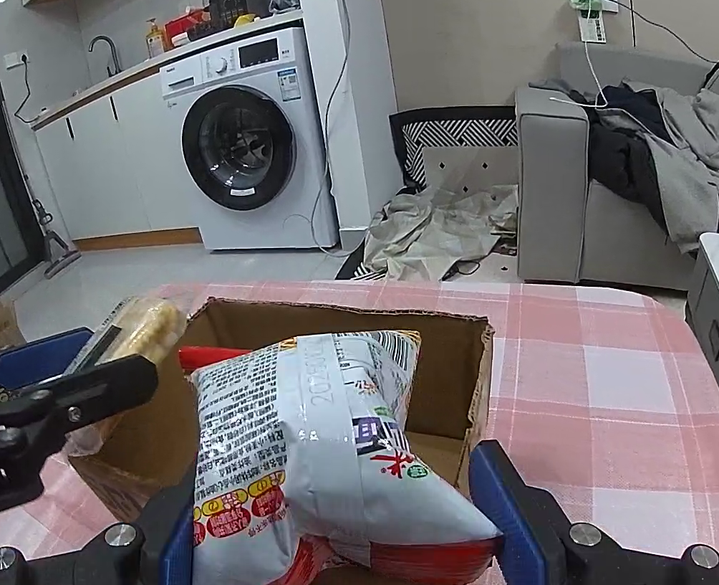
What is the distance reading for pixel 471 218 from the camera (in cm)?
197.6

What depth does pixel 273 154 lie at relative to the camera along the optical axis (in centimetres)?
179.7

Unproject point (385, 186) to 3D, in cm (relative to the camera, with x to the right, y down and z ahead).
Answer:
(12.8, -51.7, 211.0)

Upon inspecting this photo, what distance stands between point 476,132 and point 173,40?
5.715 ft

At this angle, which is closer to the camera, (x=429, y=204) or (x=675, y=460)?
(x=675, y=460)

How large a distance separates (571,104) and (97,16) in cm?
309.1

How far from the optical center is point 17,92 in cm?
210.8

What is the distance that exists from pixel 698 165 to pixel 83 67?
12.249 feet

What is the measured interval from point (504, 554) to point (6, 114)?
132.91 inches

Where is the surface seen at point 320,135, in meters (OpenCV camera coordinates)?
(-0.159, -0.659, 1.755)

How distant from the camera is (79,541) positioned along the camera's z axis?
0.267 meters

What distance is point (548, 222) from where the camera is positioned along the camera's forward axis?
1.331 meters

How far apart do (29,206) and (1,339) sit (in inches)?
66.16

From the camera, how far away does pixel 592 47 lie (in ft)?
5.626

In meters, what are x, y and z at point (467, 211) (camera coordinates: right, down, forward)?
(0.515, -0.389, 2.036)

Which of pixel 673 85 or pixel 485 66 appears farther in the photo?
pixel 485 66

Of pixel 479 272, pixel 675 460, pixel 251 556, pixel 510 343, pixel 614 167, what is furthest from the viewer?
pixel 479 272

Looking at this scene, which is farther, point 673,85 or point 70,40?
point 70,40

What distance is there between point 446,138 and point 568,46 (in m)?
0.871

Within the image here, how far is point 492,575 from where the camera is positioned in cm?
22.6

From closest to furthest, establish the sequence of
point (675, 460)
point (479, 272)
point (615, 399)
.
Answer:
point (675, 460) < point (615, 399) < point (479, 272)

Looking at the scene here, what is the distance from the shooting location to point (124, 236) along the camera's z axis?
253.1 cm

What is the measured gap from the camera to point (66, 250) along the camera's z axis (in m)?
2.655
